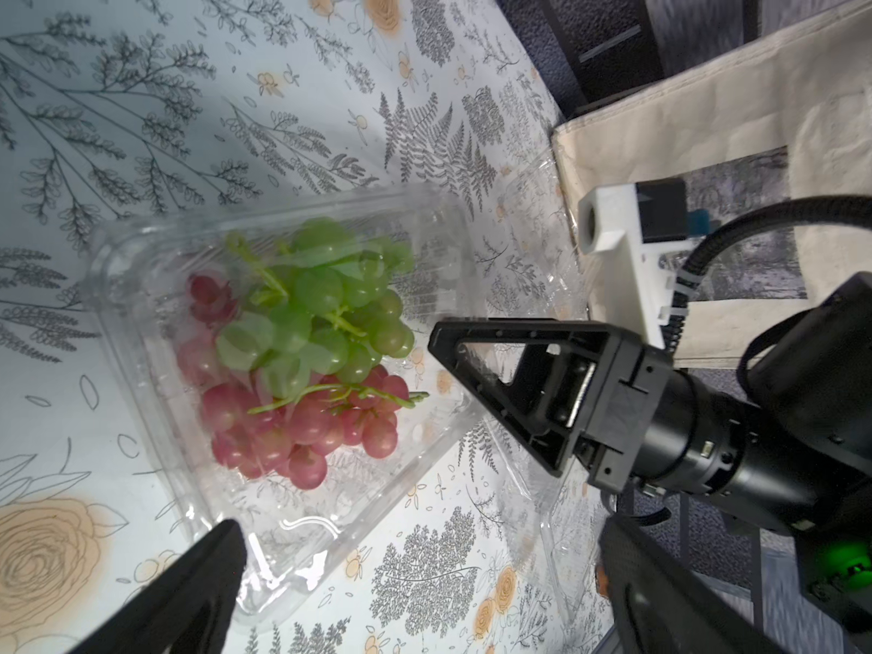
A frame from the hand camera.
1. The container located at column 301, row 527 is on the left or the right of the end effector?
Left.
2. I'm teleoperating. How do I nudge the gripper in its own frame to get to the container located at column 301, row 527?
6.5 centimetres to the left, 9.9 centimetres down, 7.3 centimetres forward.
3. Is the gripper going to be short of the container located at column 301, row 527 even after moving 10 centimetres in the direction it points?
No.
